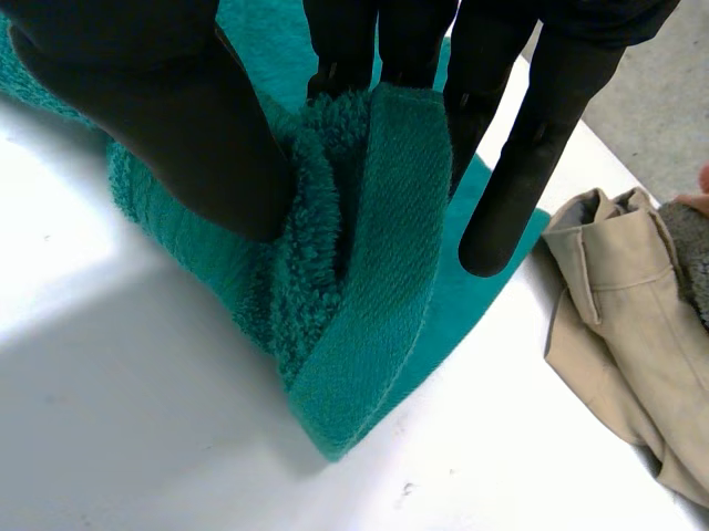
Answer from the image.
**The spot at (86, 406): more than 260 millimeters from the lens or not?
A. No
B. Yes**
A

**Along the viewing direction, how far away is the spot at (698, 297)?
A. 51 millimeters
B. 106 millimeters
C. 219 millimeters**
C

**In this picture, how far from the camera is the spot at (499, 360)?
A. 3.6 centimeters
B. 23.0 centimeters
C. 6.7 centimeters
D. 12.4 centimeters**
B

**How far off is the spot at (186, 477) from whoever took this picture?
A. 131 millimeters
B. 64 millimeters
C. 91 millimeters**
A

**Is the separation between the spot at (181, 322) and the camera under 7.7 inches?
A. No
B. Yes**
B

